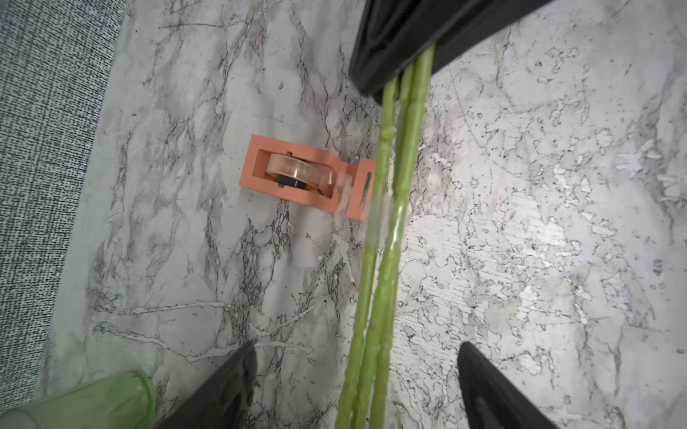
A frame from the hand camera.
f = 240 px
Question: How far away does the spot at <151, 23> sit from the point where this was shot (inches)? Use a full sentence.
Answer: The photo places the spot at <151, 23> at a depth of 12.3 in.

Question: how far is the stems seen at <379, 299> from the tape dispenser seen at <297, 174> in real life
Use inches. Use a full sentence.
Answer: The estimated distance from the stems seen at <379, 299> to the tape dispenser seen at <297, 174> is 5.1 in.

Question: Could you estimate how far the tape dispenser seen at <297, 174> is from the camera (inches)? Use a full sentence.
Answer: The estimated depth of the tape dispenser seen at <297, 174> from the camera is 7.2 in.

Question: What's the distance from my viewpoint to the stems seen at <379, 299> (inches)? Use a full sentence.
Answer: The photo places the stems seen at <379, 299> at a depth of 3.0 in.

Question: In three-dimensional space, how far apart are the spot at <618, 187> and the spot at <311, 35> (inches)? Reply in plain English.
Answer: Straight-line distance, the spot at <618, 187> to the spot at <311, 35>: 12.0 in.

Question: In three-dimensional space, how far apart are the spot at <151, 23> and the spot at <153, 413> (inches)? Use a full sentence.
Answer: As the crow flies, the spot at <151, 23> to the spot at <153, 413> is 17.5 in.

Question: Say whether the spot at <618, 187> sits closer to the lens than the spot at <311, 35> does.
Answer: yes

